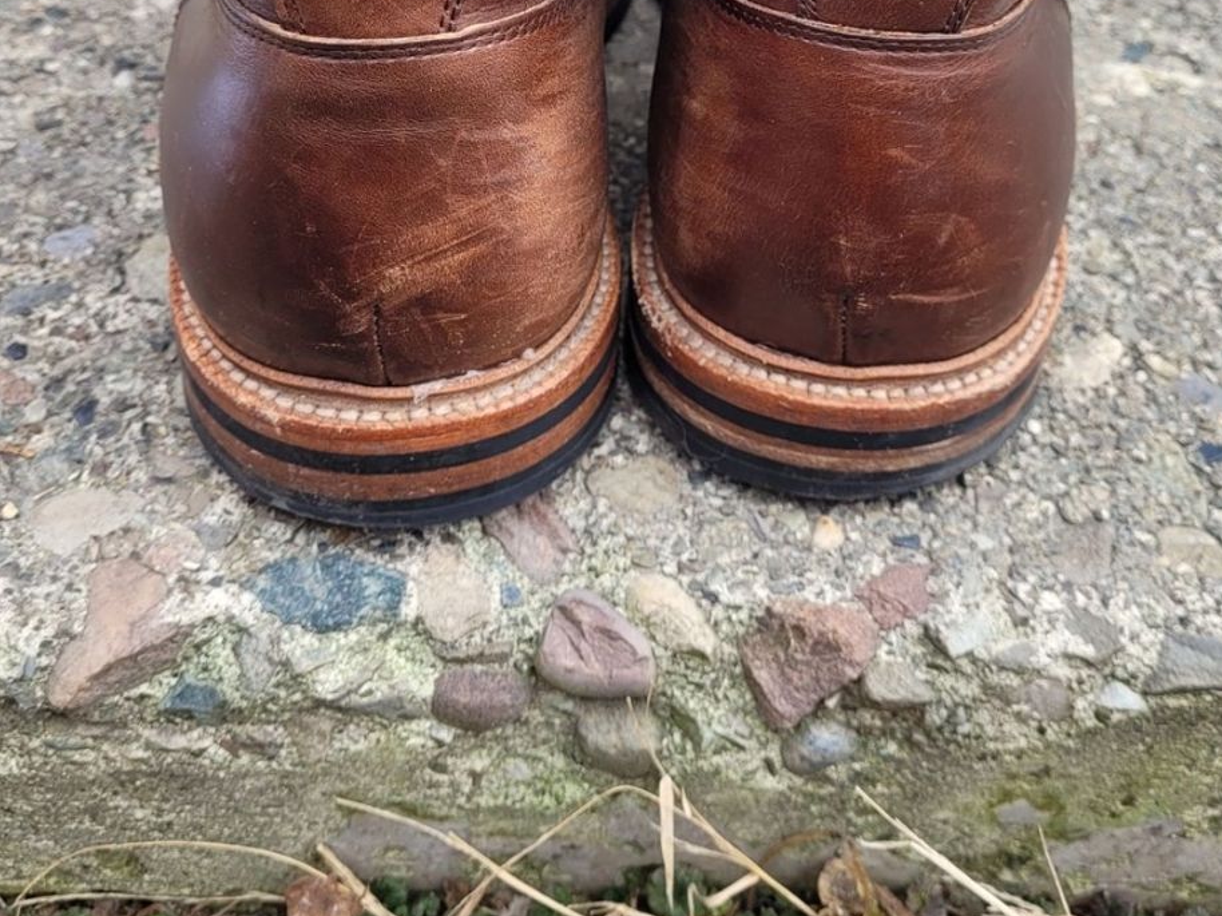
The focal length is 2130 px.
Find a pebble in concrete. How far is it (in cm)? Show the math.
Location: (328, 590)
Endpoints: (249, 589), (404, 593)
Size in pixels = √((404 - 249)² + (593 - 589)²) = 155 px
Actual size ≈ 2.7 cm
Distance from the camera = focal length × actual size / size in pixels = 2130 × 2.7 / 155 = 37.1 cm
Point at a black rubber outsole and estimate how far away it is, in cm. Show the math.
Location: (401, 508)
Endpoints: (234, 483), (590, 444)
Size in pixels = √((590 - 234)² + (483 - 444)²) = 358 px
Actual size ≈ 6.1 cm
Distance from the camera = focal length × actual size / size in pixels = 2130 × 6.1 / 358 = 36.3 cm
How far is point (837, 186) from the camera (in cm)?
34.4
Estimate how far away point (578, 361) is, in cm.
36.5
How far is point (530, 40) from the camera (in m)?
0.340
